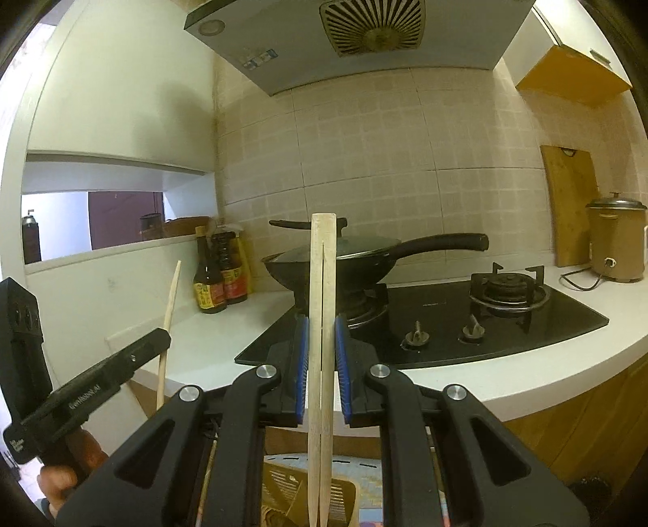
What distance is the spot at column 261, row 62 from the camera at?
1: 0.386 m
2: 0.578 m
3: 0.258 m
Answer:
2
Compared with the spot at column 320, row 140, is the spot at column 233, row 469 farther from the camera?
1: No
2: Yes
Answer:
1
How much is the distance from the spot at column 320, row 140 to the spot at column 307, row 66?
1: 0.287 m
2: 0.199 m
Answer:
1
